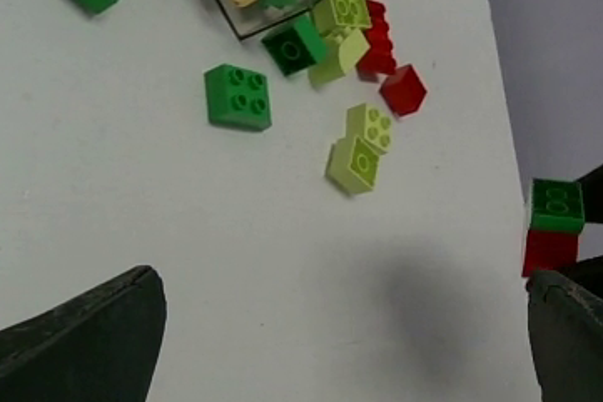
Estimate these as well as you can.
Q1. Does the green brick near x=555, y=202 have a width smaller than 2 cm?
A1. no

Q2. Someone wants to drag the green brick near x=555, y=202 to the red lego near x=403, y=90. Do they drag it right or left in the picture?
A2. left

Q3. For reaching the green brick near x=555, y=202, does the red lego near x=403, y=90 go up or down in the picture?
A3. down

